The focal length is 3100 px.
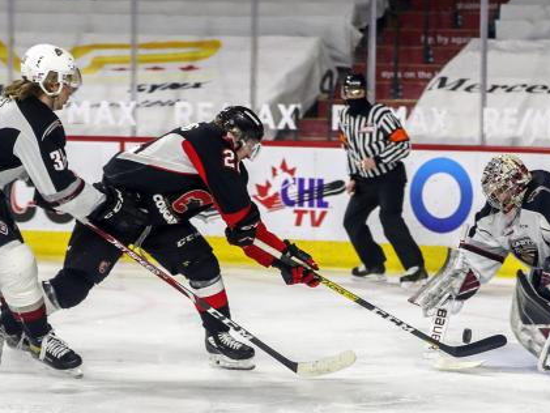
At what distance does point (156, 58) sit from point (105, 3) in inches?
65.7

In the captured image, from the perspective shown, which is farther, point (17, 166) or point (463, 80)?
point (463, 80)

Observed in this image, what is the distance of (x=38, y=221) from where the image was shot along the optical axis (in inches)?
679

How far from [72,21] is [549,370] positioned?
10882 millimetres

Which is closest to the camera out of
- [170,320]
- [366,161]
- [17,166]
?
[17,166]

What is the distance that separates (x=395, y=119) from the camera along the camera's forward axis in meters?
15.4

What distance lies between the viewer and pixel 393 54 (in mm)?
19649

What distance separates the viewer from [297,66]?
63.1 feet

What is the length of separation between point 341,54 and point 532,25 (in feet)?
4.13

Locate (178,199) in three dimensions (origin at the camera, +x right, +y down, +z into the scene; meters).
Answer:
(-0.31, -0.02, 9.91)

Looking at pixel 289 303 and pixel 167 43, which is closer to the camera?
pixel 289 303

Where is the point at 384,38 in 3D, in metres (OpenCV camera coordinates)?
(0.71, -1.08, 20.01)

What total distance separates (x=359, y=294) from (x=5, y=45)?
5.77 m

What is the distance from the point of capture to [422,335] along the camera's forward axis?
1019 centimetres

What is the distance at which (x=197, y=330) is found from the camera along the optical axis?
12123 mm

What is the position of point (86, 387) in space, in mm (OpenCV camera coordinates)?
(-581, 559, 9588)

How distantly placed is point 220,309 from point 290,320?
2.45 metres

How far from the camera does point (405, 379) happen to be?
1009cm

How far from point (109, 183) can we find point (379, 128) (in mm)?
5599

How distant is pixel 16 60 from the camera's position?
63.7 ft

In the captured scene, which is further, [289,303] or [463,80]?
[463,80]

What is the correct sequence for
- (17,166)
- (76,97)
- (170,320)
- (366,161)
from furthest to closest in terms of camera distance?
(76,97) > (366,161) > (170,320) > (17,166)

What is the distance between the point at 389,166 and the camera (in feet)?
50.5
